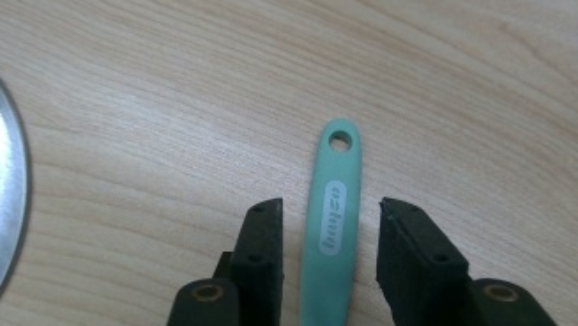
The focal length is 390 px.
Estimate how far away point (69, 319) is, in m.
0.132
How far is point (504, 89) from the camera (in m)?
0.140
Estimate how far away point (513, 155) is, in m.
0.137
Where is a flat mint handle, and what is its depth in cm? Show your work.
Position in the image: (331, 259)
Edges: (303, 266), (354, 271)
Size in pixels = sqrt((354 - 303)^2 + (271 - 266)^2) = 51 px
Physical size ≈ 1.7 cm
Depth = focal length * physical size / size in pixels = 390 * 1.7 / 51 = 13.0 cm
